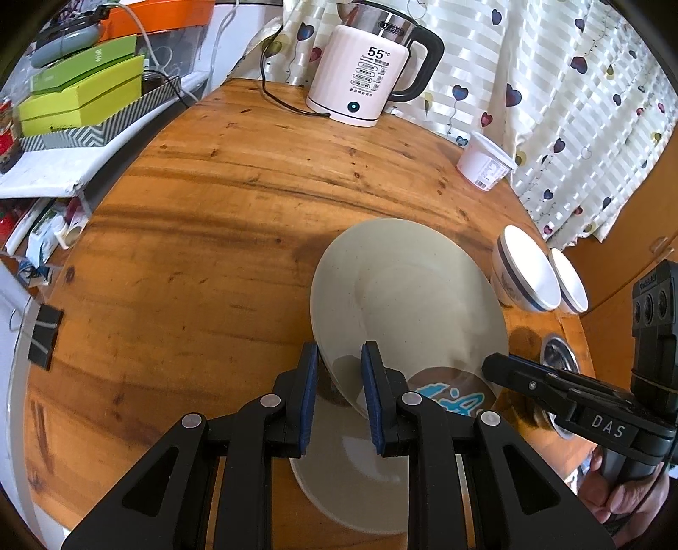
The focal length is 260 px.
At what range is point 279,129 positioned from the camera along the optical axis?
0.32 meters

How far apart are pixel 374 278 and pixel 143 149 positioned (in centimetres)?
30.9

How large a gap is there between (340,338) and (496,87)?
2.506 feet

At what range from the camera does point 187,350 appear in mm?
144

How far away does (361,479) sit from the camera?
0.11 meters

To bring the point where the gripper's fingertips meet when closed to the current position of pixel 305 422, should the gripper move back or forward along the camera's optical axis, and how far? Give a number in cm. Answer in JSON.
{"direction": "back", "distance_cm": 5.8}

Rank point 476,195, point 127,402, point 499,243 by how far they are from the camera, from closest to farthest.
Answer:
point 127,402
point 499,243
point 476,195

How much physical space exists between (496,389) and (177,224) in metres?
0.28

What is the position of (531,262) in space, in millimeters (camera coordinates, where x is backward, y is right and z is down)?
(-266, 252, -27)

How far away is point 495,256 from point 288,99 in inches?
17.58

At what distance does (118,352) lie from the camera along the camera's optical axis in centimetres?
12.3

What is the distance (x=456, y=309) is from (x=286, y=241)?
14.6 centimetres

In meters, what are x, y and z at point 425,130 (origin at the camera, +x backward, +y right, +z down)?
(-0.543, 0.221, -0.383)

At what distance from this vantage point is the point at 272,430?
2.64 inches

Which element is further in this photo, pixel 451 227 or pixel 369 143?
pixel 369 143

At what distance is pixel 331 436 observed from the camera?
0.12 m

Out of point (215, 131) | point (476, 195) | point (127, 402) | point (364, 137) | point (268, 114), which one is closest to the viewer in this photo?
point (127, 402)

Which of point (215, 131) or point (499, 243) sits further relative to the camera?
point (215, 131)

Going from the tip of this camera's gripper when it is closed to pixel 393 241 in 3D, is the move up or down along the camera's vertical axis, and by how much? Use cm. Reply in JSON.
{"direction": "up", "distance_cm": 6.4}

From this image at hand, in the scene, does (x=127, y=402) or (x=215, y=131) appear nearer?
(x=127, y=402)

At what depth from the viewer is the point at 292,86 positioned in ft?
1.51

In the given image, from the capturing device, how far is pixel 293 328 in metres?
0.18

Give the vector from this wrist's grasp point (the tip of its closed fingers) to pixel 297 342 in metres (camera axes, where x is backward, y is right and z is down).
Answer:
(-0.042, -0.027, 0.006)

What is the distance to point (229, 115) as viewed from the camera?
0.31 m

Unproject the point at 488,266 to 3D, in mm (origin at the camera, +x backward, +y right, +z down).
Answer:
(-301, 200, -22)

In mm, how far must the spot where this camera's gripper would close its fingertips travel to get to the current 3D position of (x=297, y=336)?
52

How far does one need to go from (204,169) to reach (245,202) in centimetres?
7.3
